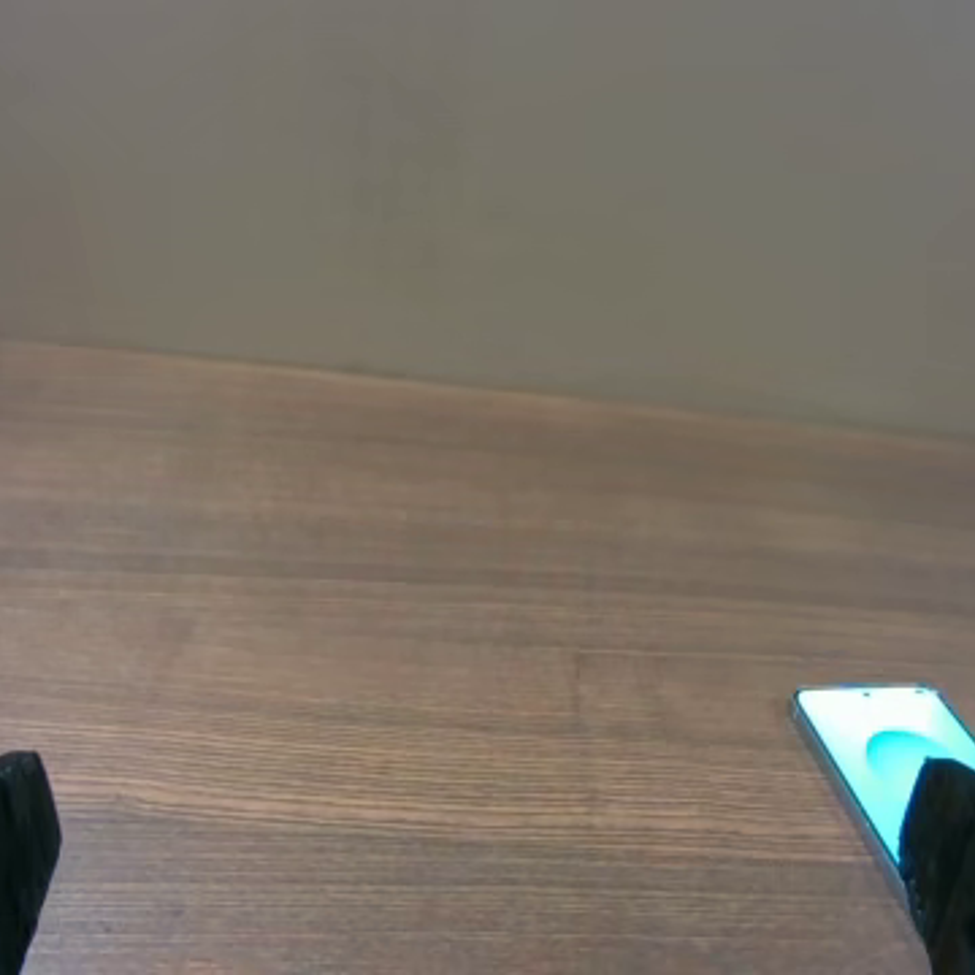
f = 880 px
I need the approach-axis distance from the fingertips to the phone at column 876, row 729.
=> approx. 8.2 inches
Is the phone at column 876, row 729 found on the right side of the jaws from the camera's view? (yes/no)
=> yes
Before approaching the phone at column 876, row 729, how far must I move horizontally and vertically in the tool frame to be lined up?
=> 6.2 inches to the right / 6.8 inches down
